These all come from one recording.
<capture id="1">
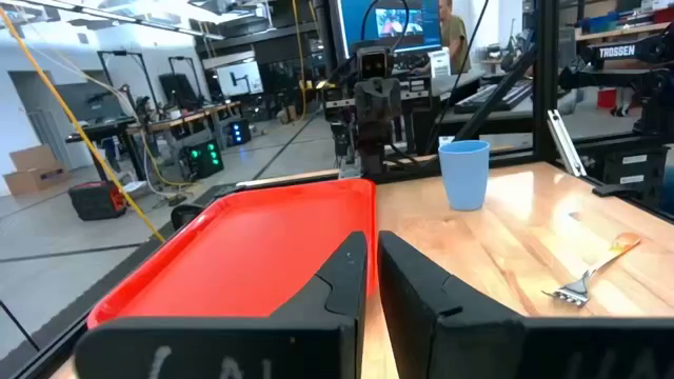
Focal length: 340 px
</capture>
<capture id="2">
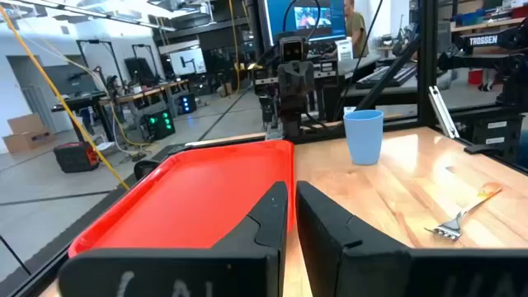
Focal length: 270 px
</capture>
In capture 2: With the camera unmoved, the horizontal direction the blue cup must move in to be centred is left.
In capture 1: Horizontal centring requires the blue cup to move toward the left.
